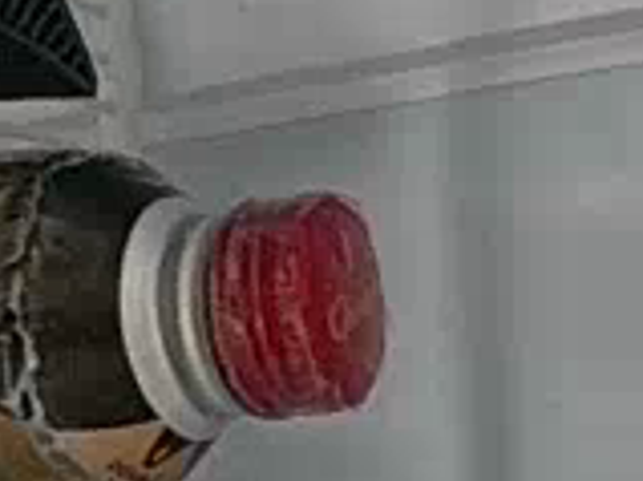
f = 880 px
Q: Locate the red cap and estimate the distance from the camera (centimeters). Don't guess: give missing if it isn't shown.
A: (293, 309), 13 cm
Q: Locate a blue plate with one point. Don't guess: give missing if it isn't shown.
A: missing
